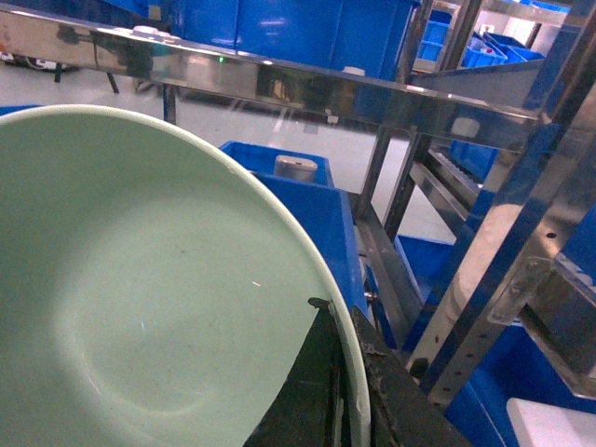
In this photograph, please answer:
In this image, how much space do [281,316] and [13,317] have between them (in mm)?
85

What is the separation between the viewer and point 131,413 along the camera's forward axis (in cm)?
11.9

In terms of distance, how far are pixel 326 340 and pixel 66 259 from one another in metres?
0.09

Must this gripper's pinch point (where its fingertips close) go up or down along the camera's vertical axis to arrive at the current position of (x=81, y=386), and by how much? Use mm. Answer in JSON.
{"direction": "down", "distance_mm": 28}

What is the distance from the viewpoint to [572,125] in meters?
0.39

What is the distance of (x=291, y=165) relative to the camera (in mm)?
1076

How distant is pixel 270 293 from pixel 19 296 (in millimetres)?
79

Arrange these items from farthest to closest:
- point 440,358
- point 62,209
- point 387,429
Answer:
point 440,358, point 62,209, point 387,429

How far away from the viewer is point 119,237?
115 millimetres

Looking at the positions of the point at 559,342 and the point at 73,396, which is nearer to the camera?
the point at 73,396

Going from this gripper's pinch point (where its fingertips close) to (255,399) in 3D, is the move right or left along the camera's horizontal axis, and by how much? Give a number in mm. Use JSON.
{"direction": "left", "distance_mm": 24}

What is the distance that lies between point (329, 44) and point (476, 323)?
22.19 inches

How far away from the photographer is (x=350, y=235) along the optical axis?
0.60 meters

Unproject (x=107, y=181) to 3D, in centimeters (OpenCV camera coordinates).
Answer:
(-5.5, -1.4, 10.2)

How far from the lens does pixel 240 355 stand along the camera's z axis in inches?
4.45

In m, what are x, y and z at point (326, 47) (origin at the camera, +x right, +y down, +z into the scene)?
(0.035, -0.353, 0.713)

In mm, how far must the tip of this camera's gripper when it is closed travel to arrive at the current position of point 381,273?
823

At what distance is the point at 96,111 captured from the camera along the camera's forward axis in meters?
0.07

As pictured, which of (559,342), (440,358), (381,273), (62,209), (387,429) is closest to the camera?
(387,429)

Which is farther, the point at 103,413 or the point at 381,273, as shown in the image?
the point at 381,273

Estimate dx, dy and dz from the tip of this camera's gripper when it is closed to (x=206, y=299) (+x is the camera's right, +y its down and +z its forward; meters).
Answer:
(-0.041, -0.001, 0.015)

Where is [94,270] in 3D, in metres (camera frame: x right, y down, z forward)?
(-0.068, 0.013, 0.118)

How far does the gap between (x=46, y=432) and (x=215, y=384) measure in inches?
2.16

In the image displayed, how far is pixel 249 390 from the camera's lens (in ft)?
0.37

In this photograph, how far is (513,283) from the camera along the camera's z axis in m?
0.54

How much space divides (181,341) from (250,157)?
3.607ft

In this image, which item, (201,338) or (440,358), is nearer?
(201,338)
